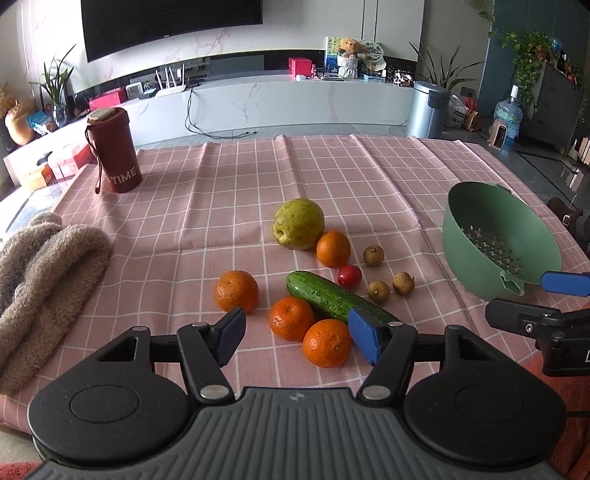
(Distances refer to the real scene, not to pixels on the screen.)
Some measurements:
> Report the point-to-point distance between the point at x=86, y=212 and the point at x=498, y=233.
73.8 centimeters
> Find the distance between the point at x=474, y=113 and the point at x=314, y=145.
211.9 centimeters
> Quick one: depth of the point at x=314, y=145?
57.1 centimeters
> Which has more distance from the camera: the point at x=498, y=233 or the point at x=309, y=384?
the point at x=498, y=233
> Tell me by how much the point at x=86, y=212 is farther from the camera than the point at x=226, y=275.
13.6 centimeters
